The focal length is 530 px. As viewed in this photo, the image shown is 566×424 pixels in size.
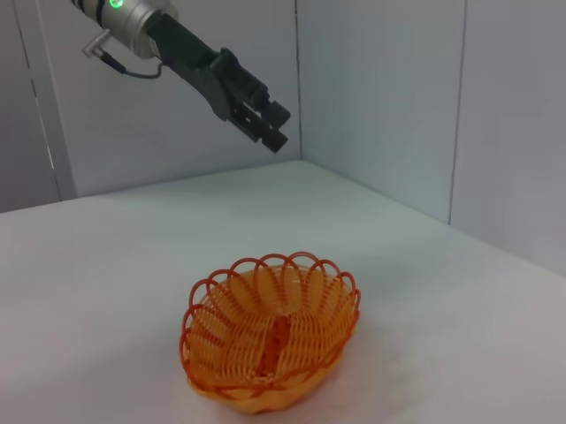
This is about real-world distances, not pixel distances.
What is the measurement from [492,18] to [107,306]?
0.474m

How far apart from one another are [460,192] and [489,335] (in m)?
0.227

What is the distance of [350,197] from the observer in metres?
0.788

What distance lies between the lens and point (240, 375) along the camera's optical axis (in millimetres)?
385

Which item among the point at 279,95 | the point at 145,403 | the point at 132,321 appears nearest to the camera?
the point at 145,403

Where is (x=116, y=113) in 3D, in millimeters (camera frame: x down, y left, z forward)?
(-157, 270, 844)

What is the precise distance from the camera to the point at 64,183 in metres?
1.217

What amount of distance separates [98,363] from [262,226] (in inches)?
11.97

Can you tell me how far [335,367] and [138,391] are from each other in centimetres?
15.0

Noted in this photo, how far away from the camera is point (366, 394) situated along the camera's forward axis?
1.272 feet

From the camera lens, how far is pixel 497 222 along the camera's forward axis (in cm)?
59.1

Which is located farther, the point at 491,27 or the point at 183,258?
the point at 183,258

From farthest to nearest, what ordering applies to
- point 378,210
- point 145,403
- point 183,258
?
point 378,210 > point 183,258 > point 145,403

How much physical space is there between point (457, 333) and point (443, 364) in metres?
0.047

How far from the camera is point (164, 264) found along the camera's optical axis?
0.608 m

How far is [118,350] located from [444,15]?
0.482 meters

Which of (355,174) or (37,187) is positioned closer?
(355,174)

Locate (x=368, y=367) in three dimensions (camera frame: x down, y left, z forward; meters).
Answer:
(0.119, -0.062, 0.416)

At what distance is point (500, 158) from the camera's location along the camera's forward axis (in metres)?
0.566

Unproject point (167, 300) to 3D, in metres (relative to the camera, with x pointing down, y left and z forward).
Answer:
(0.086, 0.119, 0.530)

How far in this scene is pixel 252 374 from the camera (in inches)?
15.19

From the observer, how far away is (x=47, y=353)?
0.456m

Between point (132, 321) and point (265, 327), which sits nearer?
point (265, 327)
